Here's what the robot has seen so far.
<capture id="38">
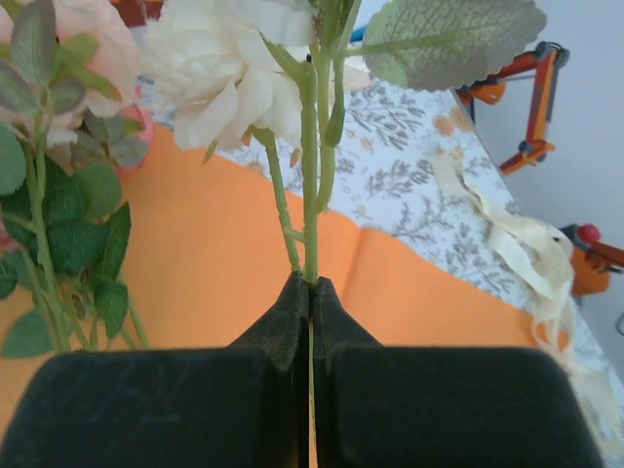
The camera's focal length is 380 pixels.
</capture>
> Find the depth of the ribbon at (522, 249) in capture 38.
40.9 cm.
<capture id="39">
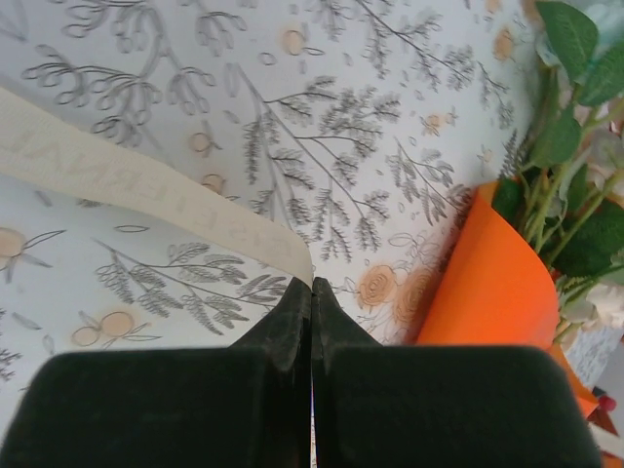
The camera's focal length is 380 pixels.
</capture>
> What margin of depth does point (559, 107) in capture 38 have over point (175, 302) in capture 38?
18.5 cm.
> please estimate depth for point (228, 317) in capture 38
28.1 cm.
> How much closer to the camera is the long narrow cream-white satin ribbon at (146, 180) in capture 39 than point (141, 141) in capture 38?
13.2 cm.
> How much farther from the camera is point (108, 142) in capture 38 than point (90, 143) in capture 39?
12.2 cm.
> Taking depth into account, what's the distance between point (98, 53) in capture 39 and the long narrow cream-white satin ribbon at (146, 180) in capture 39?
4.1 cm.
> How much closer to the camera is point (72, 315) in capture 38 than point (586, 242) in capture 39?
7.8 cm.
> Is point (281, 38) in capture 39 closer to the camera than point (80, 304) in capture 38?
Yes.
